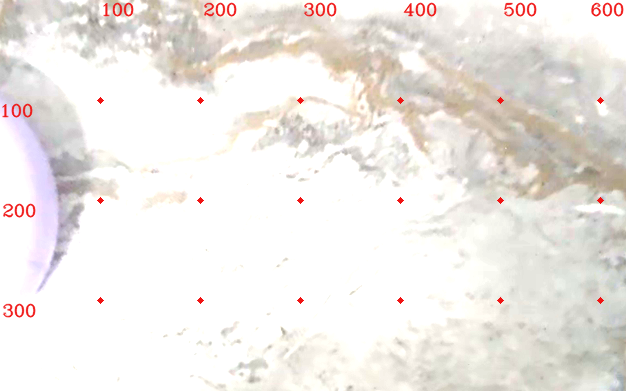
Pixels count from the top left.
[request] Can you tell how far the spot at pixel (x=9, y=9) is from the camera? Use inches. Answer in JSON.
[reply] {"value_in": 4.5}
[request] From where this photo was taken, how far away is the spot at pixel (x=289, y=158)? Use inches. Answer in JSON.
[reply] {"value_in": 4.6}
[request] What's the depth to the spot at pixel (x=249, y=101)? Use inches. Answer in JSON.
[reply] {"value_in": 4.6}
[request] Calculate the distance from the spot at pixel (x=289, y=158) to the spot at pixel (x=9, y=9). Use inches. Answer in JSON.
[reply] {"value_in": 2.7}
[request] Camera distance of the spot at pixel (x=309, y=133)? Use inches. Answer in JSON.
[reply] {"value_in": 4.7}
